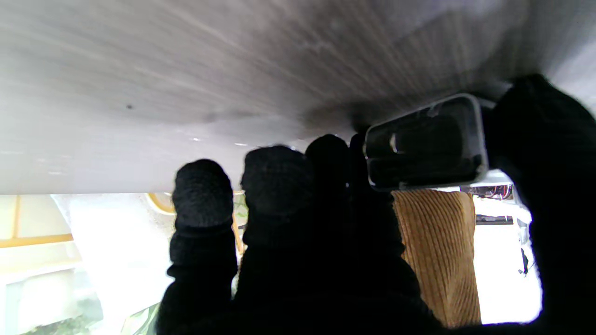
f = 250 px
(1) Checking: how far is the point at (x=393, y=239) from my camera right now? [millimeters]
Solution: 106 millimeters
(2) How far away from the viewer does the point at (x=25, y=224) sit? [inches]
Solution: 13.4 inches
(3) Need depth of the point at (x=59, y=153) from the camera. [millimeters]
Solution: 124 millimeters
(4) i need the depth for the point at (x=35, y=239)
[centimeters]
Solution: 34.5 centimeters
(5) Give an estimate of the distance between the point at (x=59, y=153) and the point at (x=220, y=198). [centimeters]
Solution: 9.9 centimeters
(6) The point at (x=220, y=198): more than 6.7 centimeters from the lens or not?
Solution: yes
